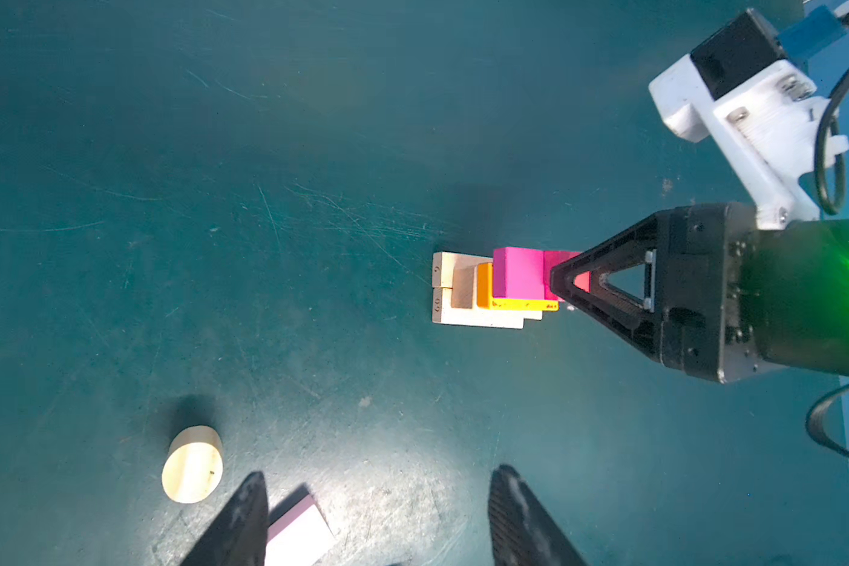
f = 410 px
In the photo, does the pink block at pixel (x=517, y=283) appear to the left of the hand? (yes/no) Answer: no
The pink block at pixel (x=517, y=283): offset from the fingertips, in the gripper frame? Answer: right by 8.8 centimeters, down by 4.1 centimeters, forward by 15.4 centimeters
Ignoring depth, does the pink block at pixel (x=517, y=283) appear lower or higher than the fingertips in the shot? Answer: higher
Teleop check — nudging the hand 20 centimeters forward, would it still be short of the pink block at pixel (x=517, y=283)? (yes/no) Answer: no
